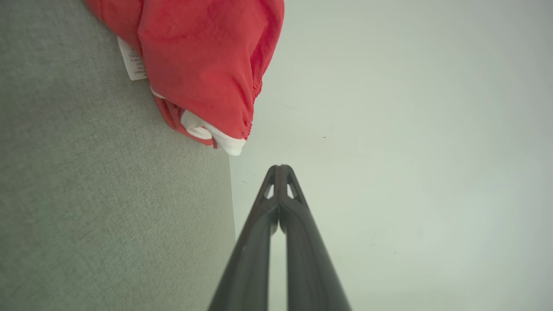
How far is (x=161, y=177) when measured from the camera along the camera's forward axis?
184 mm

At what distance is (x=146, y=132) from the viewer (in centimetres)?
16.0

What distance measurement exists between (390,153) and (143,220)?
0.62 metres

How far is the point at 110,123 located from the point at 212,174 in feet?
0.58

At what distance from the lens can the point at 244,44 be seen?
5.03 inches

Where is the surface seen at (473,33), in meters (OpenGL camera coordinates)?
(0.449, 0.263, -0.454)

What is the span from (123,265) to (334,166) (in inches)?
22.54

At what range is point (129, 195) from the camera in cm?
15.0

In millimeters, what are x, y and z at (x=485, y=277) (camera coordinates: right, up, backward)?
(845, -516, -796)

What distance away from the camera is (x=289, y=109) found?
570 millimetres

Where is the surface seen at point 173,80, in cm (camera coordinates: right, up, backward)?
(-6.1, 4.1, -12.8)

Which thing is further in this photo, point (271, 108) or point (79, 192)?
point (271, 108)

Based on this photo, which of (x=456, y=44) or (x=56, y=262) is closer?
(x=56, y=262)

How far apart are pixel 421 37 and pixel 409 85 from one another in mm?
109

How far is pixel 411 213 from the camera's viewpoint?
0.70m

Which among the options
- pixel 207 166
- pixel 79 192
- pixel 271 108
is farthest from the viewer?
pixel 271 108

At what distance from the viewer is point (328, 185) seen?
0.68m

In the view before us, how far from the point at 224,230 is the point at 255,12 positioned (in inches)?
14.34

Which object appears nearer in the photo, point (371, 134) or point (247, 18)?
point (247, 18)

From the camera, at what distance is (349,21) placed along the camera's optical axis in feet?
1.54

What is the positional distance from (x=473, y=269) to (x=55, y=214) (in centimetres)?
122.8

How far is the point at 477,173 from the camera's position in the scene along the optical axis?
0.62m

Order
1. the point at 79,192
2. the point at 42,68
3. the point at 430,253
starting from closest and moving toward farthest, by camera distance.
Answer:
the point at 42,68 → the point at 79,192 → the point at 430,253
